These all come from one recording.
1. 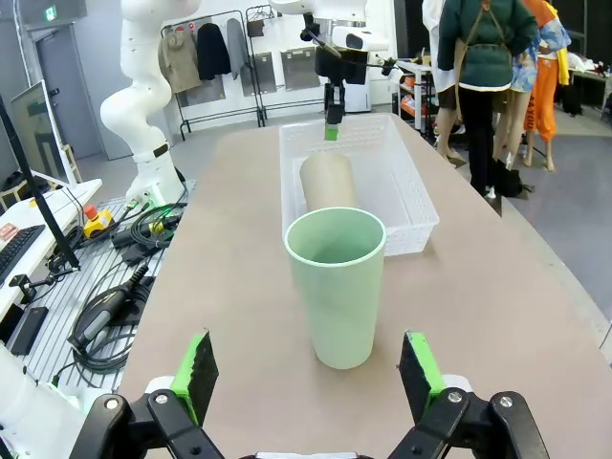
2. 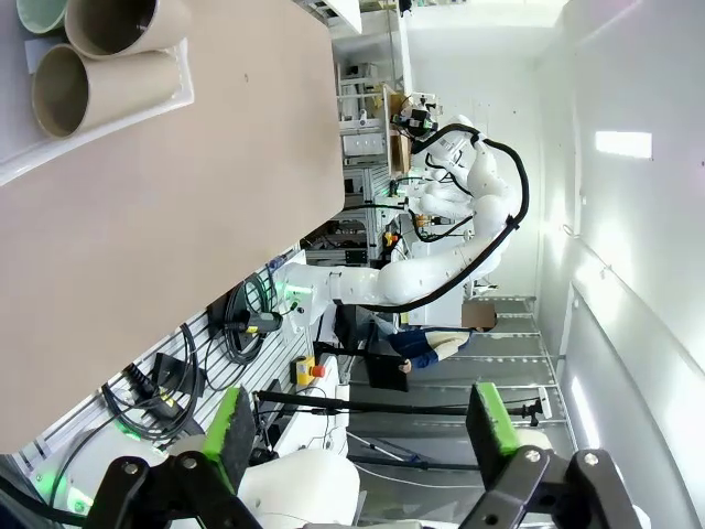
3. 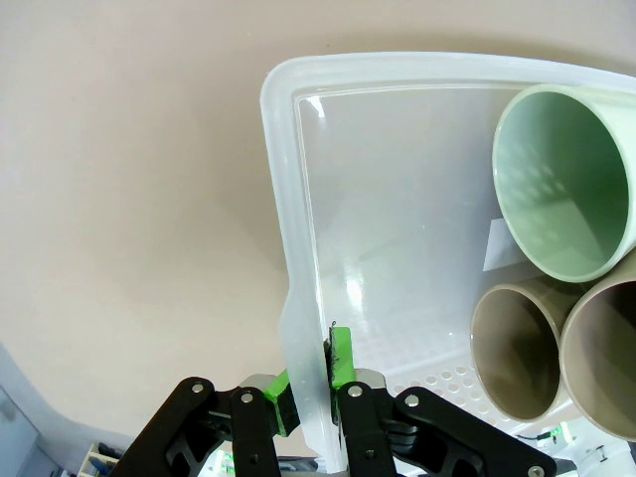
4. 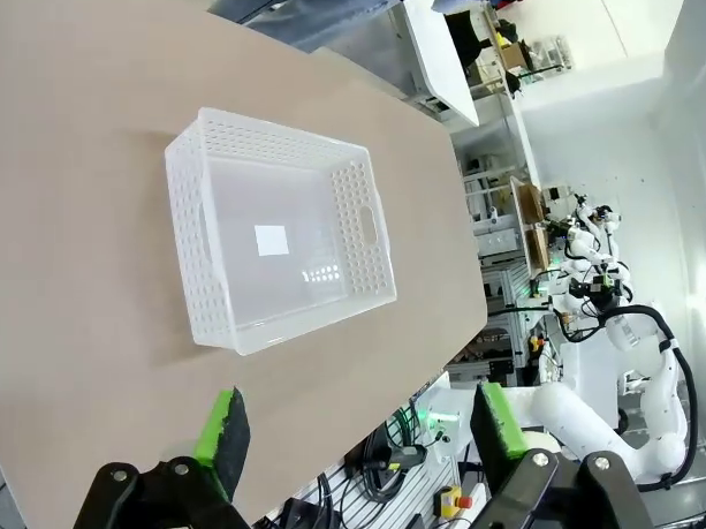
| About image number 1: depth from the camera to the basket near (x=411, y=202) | 0.535 metres |
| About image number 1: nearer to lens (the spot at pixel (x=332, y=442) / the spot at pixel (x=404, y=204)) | the spot at pixel (x=332, y=442) |
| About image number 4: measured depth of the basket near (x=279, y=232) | 0.497 metres |
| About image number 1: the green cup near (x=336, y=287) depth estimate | 0.273 metres |
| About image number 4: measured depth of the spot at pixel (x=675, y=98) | 2.497 metres |
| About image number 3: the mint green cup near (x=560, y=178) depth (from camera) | 0.157 metres |
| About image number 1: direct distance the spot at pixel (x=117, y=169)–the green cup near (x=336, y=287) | 4.078 metres |
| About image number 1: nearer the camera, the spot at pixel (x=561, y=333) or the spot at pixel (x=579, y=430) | the spot at pixel (x=579, y=430) |
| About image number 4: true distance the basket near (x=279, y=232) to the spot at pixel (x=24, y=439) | 0.358 metres |
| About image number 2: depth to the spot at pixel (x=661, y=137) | 1.922 metres |
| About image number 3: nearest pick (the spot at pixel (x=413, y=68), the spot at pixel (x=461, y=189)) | the spot at pixel (x=413, y=68) |
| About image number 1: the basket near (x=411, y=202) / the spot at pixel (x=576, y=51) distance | 5.434 metres |
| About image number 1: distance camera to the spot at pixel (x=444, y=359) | 0.352 metres |
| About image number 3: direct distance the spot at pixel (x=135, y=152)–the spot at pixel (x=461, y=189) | 0.205 metres |
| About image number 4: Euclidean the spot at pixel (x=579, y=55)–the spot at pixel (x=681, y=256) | 1.917 metres |
